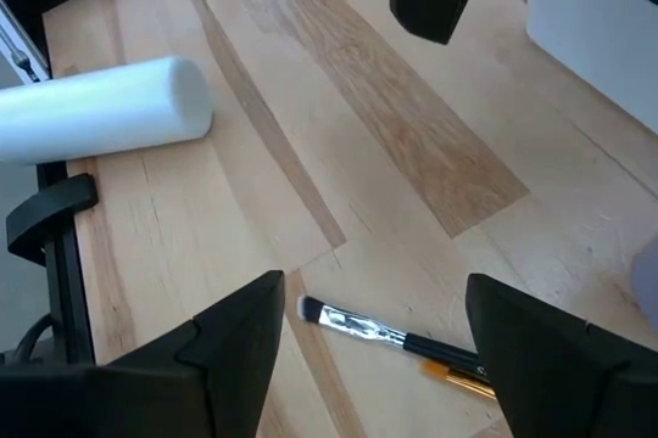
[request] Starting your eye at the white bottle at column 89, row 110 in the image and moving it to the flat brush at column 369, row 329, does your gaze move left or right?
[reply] Right
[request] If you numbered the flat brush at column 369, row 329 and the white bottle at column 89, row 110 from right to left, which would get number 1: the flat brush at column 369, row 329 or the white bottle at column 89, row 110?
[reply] The flat brush
